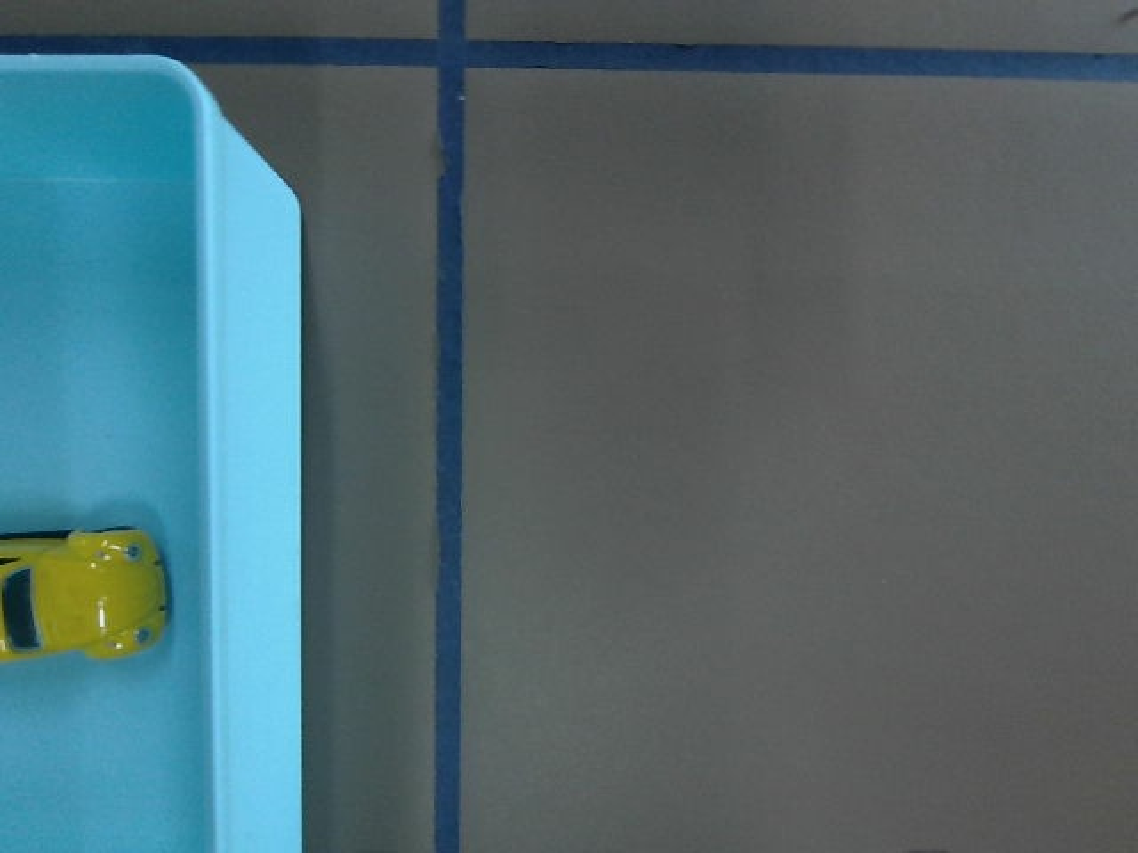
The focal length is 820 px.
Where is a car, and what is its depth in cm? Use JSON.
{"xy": [80, 590], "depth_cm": 29.6}
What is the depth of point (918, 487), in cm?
32.5
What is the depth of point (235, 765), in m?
0.243
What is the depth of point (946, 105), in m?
0.316
